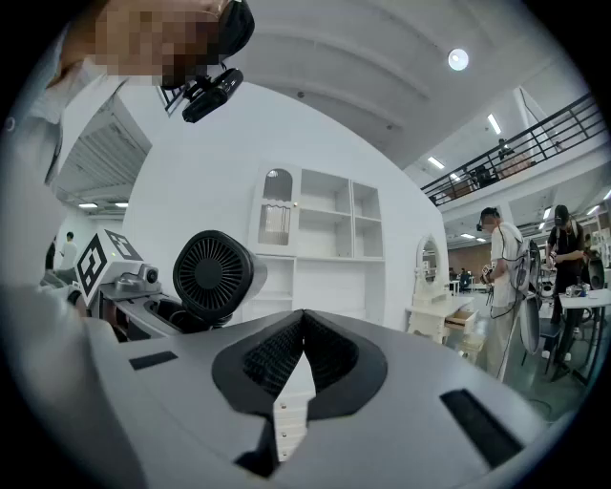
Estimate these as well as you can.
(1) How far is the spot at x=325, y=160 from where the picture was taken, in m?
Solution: 1.30 m
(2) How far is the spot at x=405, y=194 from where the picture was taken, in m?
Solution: 1.60 m
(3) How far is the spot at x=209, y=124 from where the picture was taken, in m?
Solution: 1.00 m
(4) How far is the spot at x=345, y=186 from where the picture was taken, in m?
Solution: 1.13 m
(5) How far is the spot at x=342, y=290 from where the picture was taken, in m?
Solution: 1.17 m
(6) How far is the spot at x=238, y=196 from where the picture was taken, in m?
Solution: 0.95 m
